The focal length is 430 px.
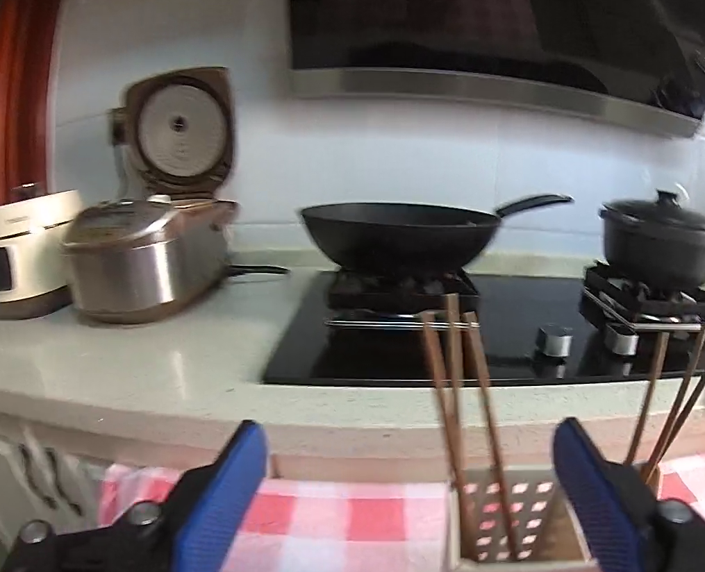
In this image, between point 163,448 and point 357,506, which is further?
point 163,448

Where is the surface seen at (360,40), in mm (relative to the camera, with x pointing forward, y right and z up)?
(698, 1, 451)

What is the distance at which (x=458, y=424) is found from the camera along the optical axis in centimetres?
22.2

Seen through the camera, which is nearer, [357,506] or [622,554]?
[622,554]

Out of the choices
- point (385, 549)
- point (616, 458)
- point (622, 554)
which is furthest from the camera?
point (616, 458)

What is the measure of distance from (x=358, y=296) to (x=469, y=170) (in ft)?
1.532

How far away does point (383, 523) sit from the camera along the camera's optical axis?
0.370 m

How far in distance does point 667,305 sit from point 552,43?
0.520 meters

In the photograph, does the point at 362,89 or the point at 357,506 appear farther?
the point at 362,89

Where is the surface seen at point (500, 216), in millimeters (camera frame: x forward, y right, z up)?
(699, 251, 121)

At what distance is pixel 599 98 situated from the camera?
2.345ft

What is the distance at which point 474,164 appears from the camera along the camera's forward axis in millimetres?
882

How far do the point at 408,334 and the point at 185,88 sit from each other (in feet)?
2.121

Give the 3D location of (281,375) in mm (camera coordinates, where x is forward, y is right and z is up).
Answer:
(461, -79, -97)

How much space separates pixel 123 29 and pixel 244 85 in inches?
16.01

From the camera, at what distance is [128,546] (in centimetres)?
6.8

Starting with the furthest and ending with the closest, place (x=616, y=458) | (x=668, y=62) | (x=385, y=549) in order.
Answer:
(x=668, y=62) > (x=616, y=458) > (x=385, y=549)

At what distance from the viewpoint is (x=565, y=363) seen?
1.542 feet

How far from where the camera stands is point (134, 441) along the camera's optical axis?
0.429 meters

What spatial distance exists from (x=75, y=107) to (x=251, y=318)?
2.759ft

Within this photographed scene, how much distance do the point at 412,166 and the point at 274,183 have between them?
1.000ft

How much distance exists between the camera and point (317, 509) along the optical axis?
1.278 feet

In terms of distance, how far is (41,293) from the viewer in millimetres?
661
